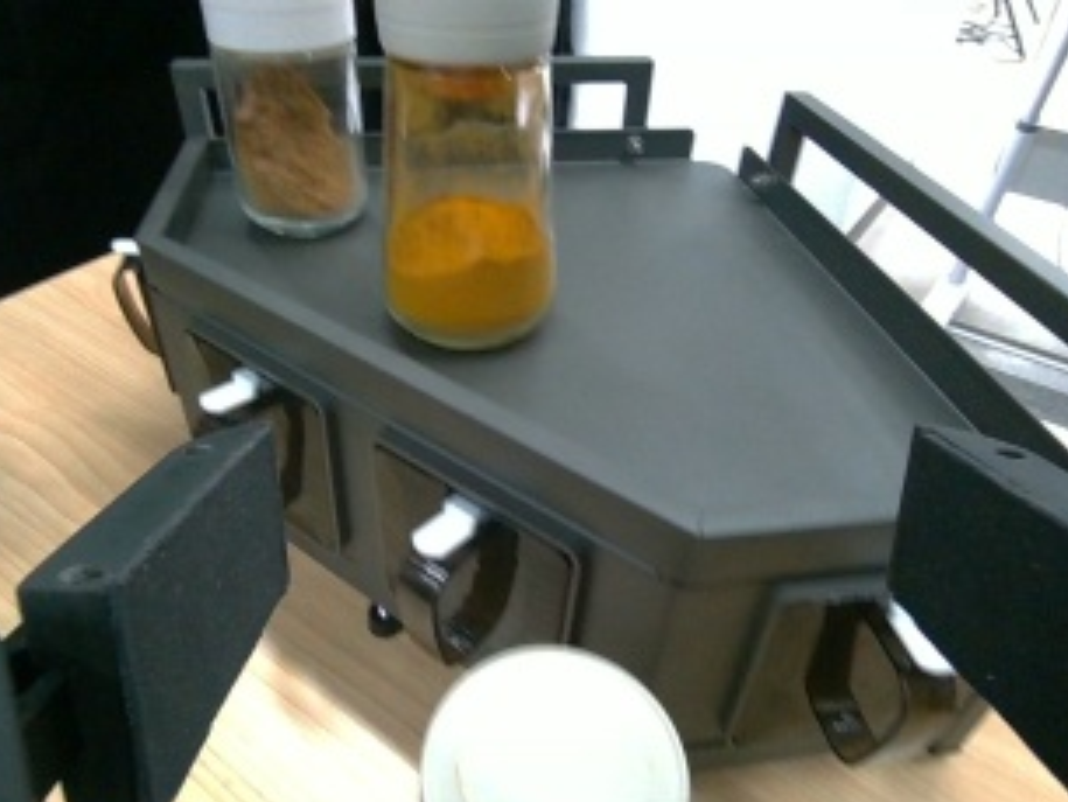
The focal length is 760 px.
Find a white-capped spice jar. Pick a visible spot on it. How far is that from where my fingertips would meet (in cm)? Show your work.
Where the fingertips would meet: at (580, 464), depth ≈ 11.2 cm
White-capped spice jar: at (555, 751), depth ≈ 14.9 cm
Forward = object depth - fingertip depth = 14.9 - 11.2 = 3.7 cm
Right of the fingertips ≈ -0.2 cm
Down from the fingertips ≈ 5.9 cm
Total distance = √(forward² + right² + down²) = √(3.7² + (-0.2)² + 5.9²) = 7.0 cm
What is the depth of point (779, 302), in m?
0.302
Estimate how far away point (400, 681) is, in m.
0.293
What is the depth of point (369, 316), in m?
0.283
